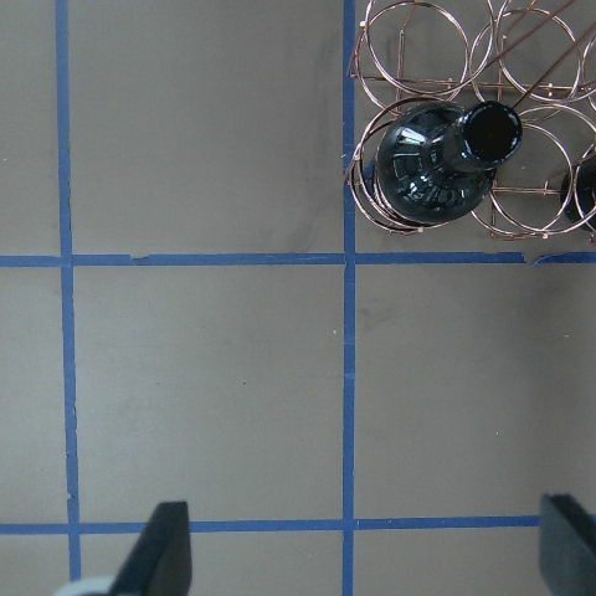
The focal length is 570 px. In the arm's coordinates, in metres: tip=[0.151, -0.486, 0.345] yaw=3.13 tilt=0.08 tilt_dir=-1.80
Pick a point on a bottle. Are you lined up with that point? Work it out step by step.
Bottle: pixel (441, 154)
Spot straight below the gripper: (326, 358)
Gap right in the picture ≈ 0.055 m
Gap up in the picture ≈ 0.129 m
Picture right, in the arm's axes = (cos(yaw), sin(yaw)) = (cos(3.13), sin(3.13)) = (-1.000, 0.012)
Picture up, in the arm's axes = (-sin(yaw), cos(yaw)) = (-0.012, -1.000)
Move = gap right × picture right + gap up × picture up = 0.055 × (-1.000, 0.012) + 0.129 × (-0.012, -1.000) = (-0.057, -0.128) m
Goal = tip + move = (0.151, -0.486) + (-0.057, -0.128) = (0.094, -0.614) m
Length of the move = √((-0.057)² + (-0.128)²) = 0.140 m
Lined up (within 0.02 m)? 0.140 ≥ 0.02, so no
